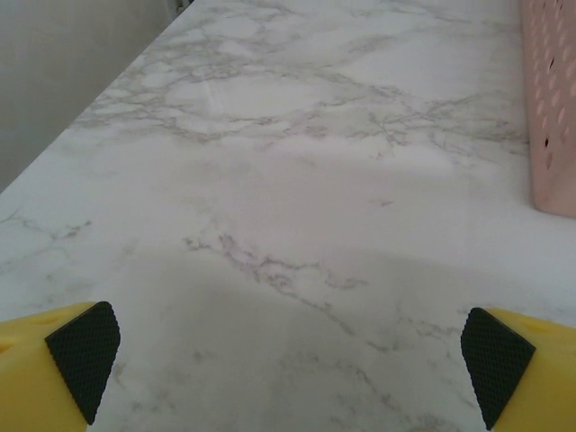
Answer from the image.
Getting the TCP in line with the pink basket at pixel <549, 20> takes 6 in right and 3 in up.
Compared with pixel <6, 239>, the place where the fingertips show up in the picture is lower.
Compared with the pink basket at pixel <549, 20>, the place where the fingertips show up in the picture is lower.
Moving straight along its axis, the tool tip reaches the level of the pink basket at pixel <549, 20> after 7 in.
